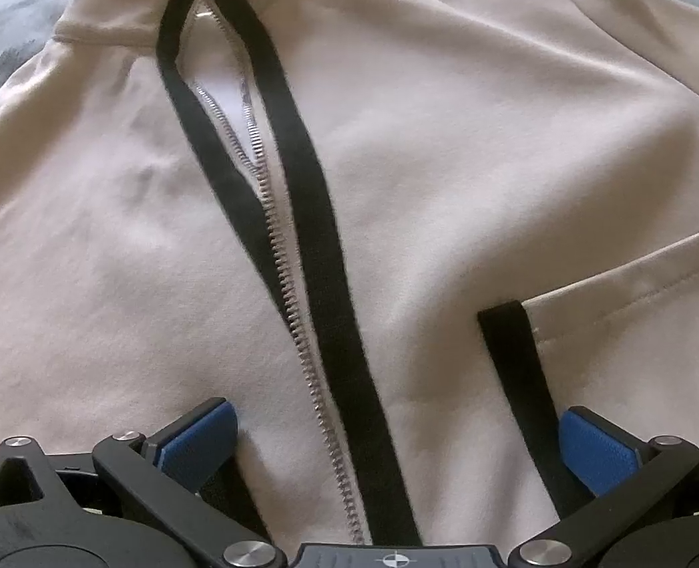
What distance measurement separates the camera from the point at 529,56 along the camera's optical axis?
203 millimetres

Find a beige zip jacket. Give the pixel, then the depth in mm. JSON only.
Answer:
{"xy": [463, 133], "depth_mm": 187}

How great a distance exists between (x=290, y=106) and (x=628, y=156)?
14.1cm

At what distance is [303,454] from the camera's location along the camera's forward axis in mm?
139

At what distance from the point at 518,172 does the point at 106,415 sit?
16.8 cm

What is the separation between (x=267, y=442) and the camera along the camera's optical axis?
141mm

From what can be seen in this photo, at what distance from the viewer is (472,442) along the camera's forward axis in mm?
137

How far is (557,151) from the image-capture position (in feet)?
0.58

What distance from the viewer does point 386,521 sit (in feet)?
0.42

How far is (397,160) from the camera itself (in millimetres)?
183

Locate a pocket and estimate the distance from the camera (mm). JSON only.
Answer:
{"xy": [650, 333], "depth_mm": 147}

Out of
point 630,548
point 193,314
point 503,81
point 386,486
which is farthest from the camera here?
point 503,81

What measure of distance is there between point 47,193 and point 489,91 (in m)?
0.20

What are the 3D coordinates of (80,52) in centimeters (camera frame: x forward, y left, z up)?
(22.3, 15.0, 12.4)

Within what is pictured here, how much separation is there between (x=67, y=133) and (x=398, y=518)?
224 millimetres

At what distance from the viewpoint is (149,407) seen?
147 mm

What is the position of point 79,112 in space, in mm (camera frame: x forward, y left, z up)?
(217, 139, 86)

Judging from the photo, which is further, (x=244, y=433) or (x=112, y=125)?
(x=112, y=125)
